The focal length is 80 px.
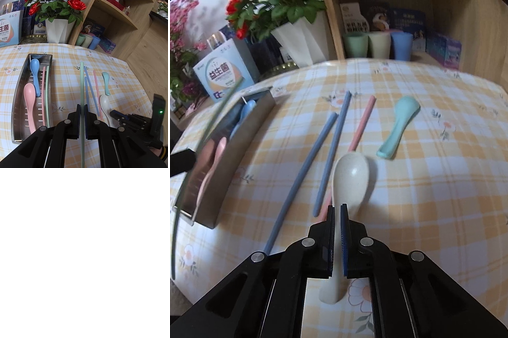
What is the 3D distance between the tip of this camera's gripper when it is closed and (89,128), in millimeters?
58

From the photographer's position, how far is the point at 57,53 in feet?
1.143

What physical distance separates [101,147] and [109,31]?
0.891 m

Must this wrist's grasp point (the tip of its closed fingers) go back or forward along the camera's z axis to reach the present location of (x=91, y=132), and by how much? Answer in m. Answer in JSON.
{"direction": "back", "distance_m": 0.061}

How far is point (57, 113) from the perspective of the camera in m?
0.189

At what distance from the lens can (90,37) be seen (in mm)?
498

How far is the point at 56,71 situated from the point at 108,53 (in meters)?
0.565

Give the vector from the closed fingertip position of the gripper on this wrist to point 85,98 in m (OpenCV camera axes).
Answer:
(0.010, 0.009, 0.124)

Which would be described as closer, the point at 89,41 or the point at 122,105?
the point at 122,105

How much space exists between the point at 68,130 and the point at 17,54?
1.272ft

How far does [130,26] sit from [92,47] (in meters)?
0.390

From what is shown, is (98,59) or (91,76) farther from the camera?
(98,59)

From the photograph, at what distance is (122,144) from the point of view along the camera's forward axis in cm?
4.5

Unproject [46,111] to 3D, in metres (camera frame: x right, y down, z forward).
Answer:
(-0.097, 0.071, 0.178)

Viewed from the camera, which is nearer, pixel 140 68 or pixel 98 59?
pixel 98 59

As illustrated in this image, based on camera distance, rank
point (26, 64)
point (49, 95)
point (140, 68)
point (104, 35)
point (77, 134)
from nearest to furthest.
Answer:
1. point (77, 134)
2. point (49, 95)
3. point (26, 64)
4. point (140, 68)
5. point (104, 35)

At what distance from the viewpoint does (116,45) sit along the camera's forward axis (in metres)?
0.615

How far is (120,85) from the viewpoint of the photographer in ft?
1.254

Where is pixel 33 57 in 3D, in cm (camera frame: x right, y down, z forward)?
(-18.7, -9.9, 23.9)

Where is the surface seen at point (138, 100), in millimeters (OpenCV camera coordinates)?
(311, 94, 374)

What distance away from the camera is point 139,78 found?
56.5 cm

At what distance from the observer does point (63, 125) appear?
7.0 cm

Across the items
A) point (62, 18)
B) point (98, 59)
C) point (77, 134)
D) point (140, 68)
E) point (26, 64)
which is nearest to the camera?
point (77, 134)

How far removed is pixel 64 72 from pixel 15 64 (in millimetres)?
211

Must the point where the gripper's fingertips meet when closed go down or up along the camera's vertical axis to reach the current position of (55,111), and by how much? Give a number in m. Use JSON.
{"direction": "down", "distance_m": 0.034}

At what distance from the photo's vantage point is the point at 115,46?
624 mm

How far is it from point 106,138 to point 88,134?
0.019 meters
